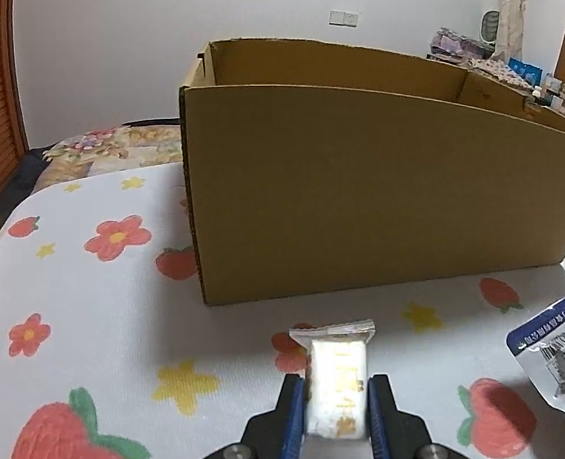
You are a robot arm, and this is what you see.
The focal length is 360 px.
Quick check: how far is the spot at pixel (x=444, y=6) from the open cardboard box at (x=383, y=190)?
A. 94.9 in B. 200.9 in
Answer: A
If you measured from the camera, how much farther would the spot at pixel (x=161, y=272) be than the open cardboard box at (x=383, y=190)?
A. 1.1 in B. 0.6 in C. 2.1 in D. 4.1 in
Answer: C
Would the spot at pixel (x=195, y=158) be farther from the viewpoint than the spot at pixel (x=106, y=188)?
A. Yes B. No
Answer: B
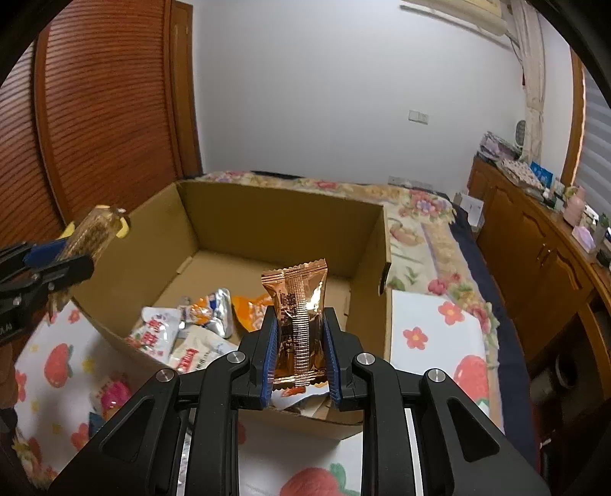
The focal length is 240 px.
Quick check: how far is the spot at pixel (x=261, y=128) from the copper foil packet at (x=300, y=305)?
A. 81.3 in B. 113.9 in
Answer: A
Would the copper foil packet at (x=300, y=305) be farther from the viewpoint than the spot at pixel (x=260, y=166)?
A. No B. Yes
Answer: A
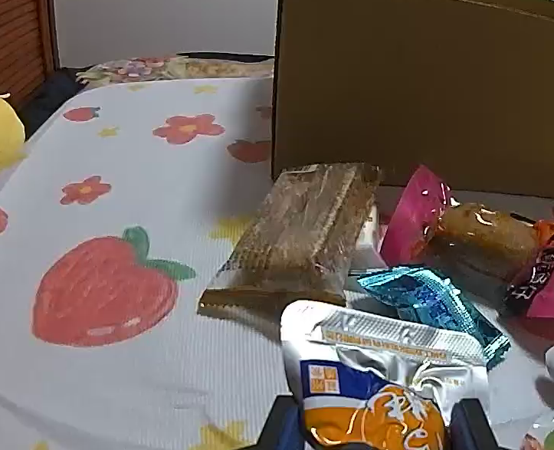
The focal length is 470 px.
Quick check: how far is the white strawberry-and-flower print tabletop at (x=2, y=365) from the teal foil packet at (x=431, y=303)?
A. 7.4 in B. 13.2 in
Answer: A
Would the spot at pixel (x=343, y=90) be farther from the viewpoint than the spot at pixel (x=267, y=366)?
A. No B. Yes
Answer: B
